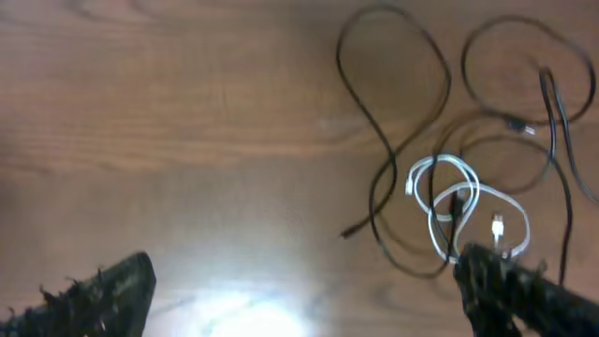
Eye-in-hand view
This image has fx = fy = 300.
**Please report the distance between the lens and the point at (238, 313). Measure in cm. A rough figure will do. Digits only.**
41

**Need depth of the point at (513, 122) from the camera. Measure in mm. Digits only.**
440

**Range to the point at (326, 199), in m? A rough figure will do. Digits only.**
0.42

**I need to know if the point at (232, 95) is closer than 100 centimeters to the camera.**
yes

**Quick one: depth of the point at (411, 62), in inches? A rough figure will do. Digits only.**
18

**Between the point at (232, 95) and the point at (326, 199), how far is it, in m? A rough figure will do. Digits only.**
0.20

